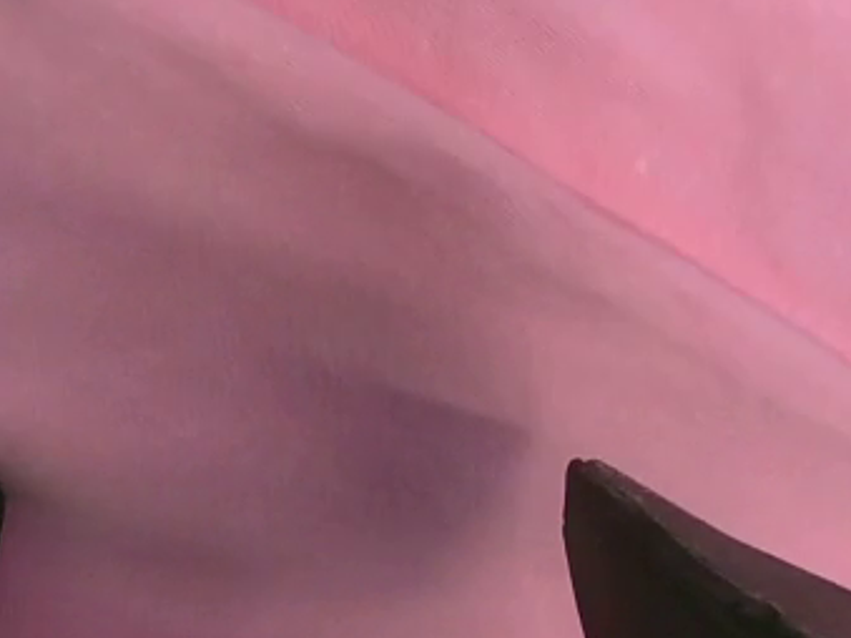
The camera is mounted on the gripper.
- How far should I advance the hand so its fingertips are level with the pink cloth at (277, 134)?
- approximately 3.9 cm
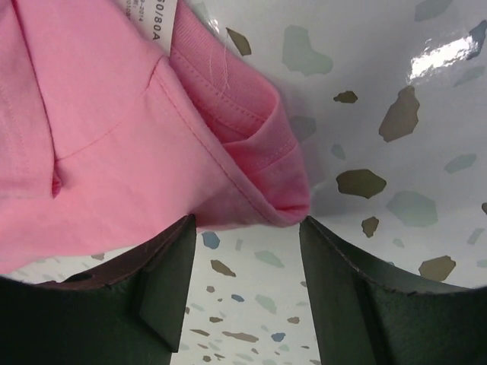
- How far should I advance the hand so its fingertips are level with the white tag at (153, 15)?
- approximately 4.1 cm
